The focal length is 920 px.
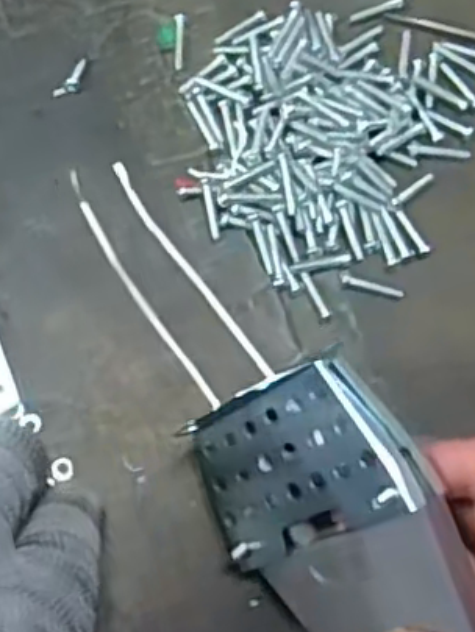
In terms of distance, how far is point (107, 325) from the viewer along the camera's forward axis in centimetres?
31.0

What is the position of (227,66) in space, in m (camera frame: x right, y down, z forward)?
(-0.004, -0.094, 0.341)

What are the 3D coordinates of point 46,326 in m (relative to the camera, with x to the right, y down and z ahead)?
(-0.065, 0.003, 0.308)

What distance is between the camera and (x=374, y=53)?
1.154 feet

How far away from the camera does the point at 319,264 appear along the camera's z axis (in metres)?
0.328

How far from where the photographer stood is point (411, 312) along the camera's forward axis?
1.085 ft

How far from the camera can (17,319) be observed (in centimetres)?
30.7

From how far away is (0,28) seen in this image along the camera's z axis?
0.332 meters

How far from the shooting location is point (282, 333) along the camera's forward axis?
0.320 meters

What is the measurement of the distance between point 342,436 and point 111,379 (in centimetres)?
9.1

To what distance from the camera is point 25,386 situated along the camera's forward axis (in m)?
0.301

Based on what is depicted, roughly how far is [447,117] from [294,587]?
181mm

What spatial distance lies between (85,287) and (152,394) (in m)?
0.044

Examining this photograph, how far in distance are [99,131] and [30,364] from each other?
0.292 feet

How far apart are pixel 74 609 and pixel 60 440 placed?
0.281 ft

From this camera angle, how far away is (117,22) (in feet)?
1.122

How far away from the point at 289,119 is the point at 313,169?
0.021m

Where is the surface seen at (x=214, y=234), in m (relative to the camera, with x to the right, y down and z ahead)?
(-0.008, -0.029, 0.324)
